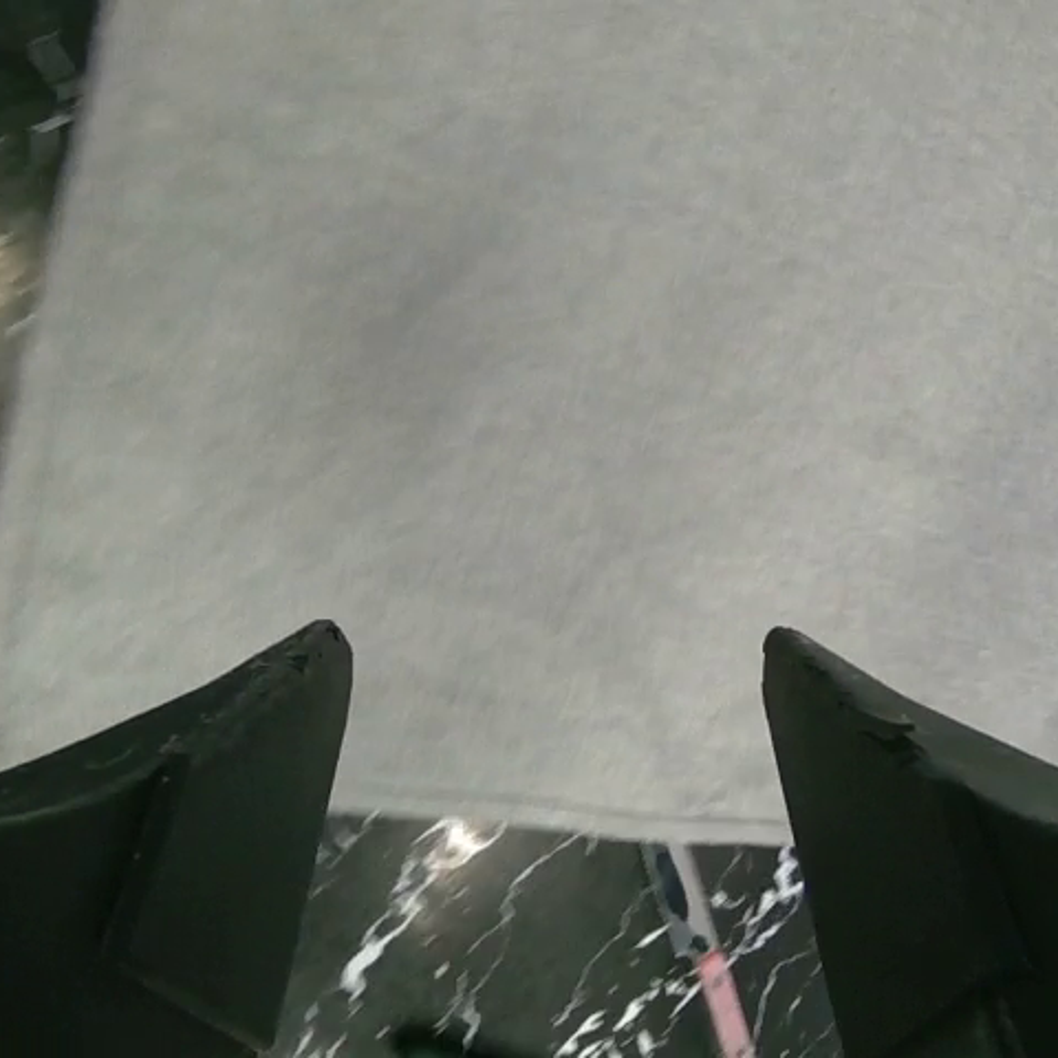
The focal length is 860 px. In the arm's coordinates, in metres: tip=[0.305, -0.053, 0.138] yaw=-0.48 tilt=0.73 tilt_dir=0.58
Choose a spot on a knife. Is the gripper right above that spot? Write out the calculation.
Knife: at (702, 948)
Going straight down, the gripper lands at: (393, 504)
Offset right in the picture ≈ 0.125 m
Offset up in the picture ≈ -0.203 m
Picture right, in the arm's axes = (cos(yaw), sin(yaw)) = (cos(-0.48), sin(-0.48)) = (0.887, -0.462)
Picture up, in the arm's axes = (-sin(yaw), cos(yaw)) = (0.462, 0.887)
Move = offset right · picture right + offset up · picture up = 0.125 · (0.887, -0.462) + (-0.203) · (0.462, 0.887) = (0.017, -0.238) m
New position = tip + move = (0.305, -0.053) + (0.017, -0.238) = (0.322, -0.291) m
Length of the move = √(0.017² + (-0.238)²) = 0.239 m
Lined up (within 0.02 m)? 0.239 ≥ 0.02, so no
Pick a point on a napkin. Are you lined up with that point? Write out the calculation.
Napkin: at (613, 375)
Going straight down, the gripper lands at: (393, 504)
Offset right in the picture ≈ 0.075 m
Offset up in the picture ≈ 0.039 m
Picture right, in the arm's axes = (cos(yaw), sin(yaw)) = (cos(-0.48), sin(-0.48)) = (0.887, -0.462)
Picture up, in the arm's axes = (-sin(yaw), cos(yaw)) = (0.462, 0.887)
Move = offset right · picture right + offset up · picture up = 0.075 · (0.887, -0.462) + 0.039 · (0.462, 0.887) = (0.085, 0.000) m
New position = tip + move = (0.305, -0.053) + (0.085, 0.000) = (0.390, -0.053) m
Length of the move = √(0.085² + 0.000²) = 0.085 m
Lined up (within 0.02 m)? 0.085 ≥ 0.02, so no
